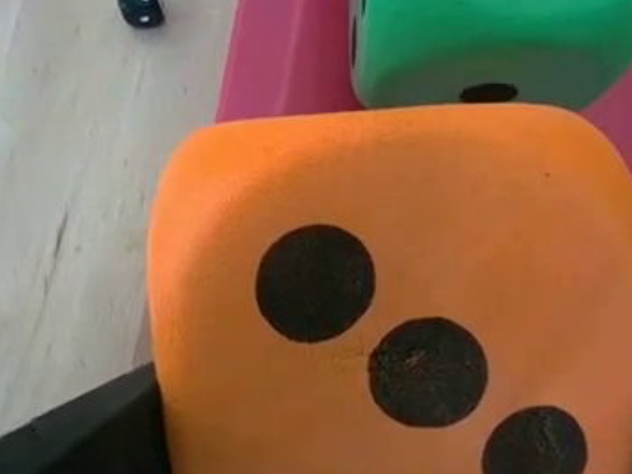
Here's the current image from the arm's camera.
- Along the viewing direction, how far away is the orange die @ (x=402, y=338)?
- roughly 3.3 inches
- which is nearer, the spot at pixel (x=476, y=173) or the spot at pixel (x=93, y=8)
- the spot at pixel (x=476, y=173)
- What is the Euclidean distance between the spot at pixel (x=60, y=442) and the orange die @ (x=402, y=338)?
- roughly 1.8 inches
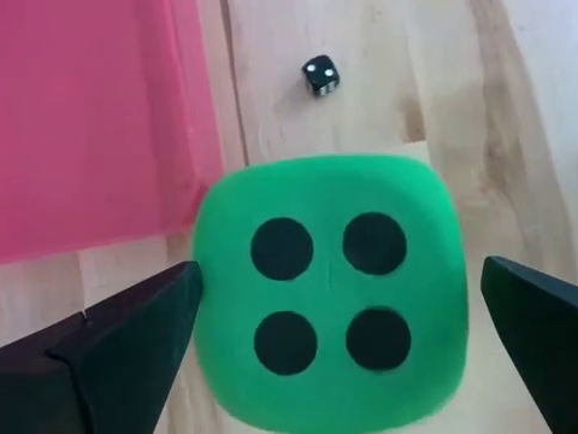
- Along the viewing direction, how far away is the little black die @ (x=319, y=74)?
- roughly 7.0 inches
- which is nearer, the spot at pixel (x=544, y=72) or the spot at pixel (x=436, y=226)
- the spot at pixel (x=436, y=226)
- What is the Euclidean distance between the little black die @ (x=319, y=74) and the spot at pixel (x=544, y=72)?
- roughly 4.3 inches
